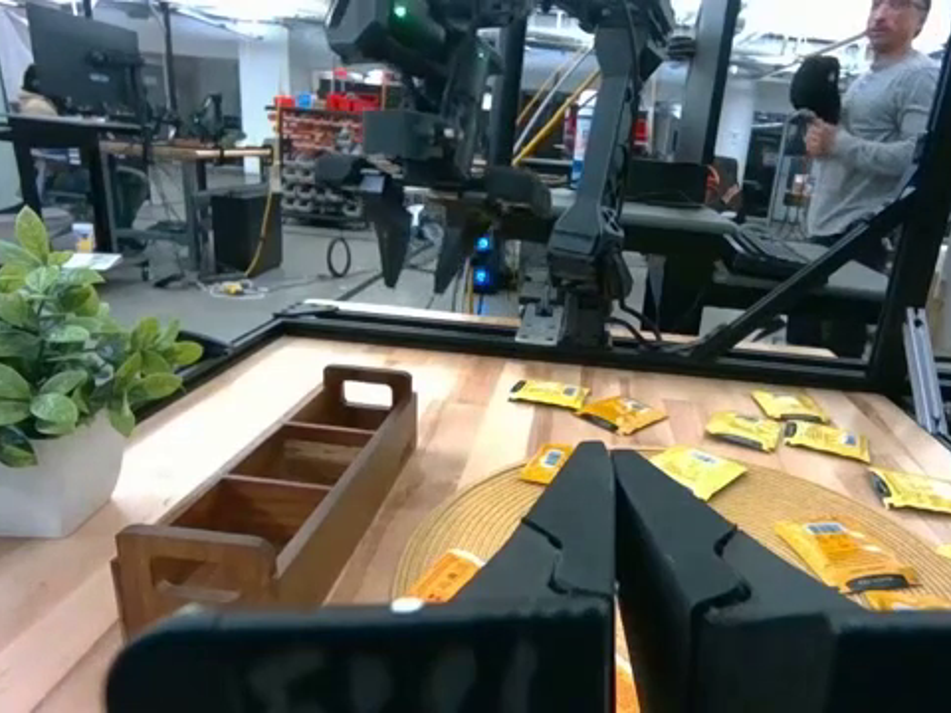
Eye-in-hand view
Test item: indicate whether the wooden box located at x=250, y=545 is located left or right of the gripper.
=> left
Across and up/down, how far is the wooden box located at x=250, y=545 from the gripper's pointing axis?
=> 15.4 centimetres to the left, 12.6 centimetres down
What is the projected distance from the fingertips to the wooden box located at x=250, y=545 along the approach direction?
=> around 15.3 centimetres
